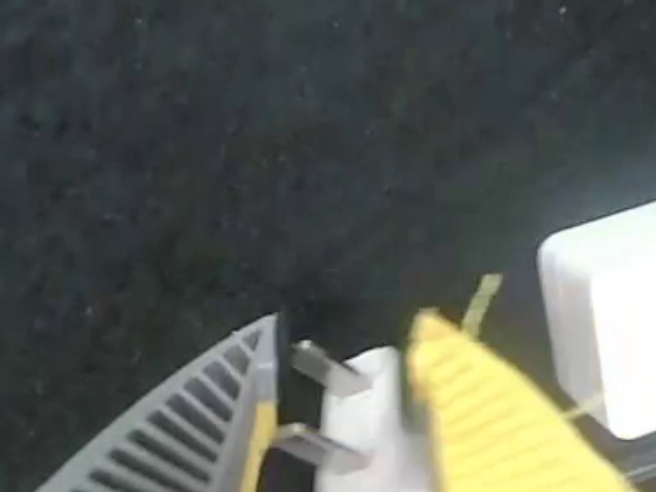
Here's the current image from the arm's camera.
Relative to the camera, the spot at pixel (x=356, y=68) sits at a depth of 0.114 m.
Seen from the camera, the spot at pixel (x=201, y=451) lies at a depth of 0.098 m.
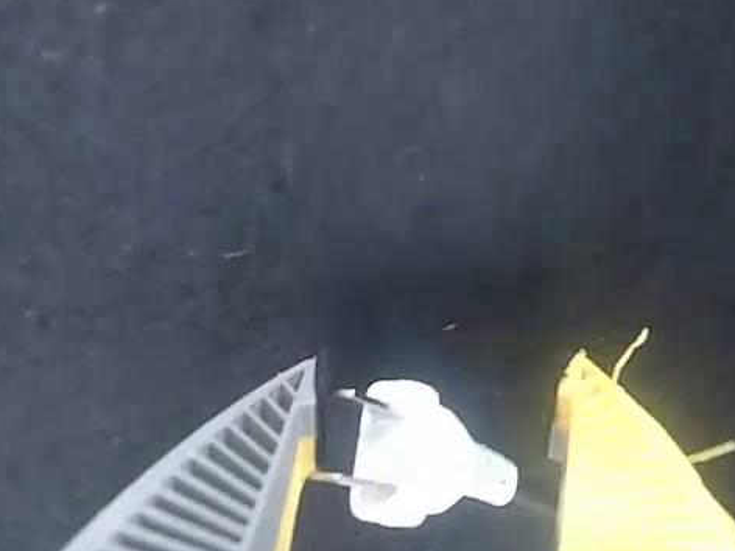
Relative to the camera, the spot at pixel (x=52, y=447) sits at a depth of 0.161 m.
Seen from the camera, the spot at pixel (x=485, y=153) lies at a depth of 0.124 m.
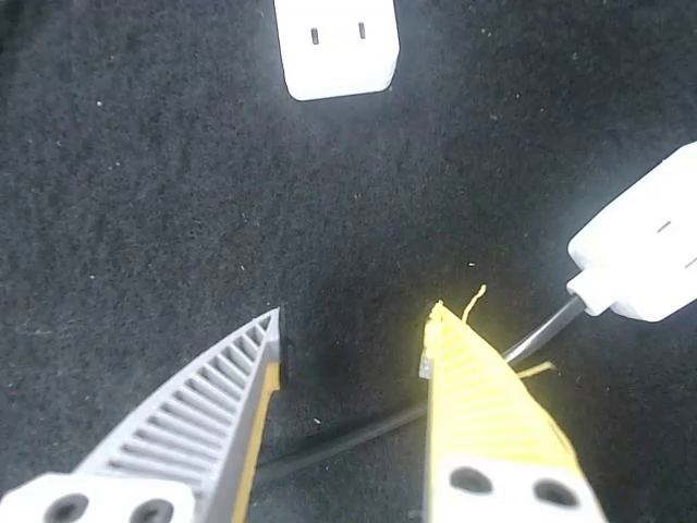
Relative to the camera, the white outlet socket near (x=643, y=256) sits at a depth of 0.126 m.
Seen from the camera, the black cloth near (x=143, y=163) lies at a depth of 0.144 m.
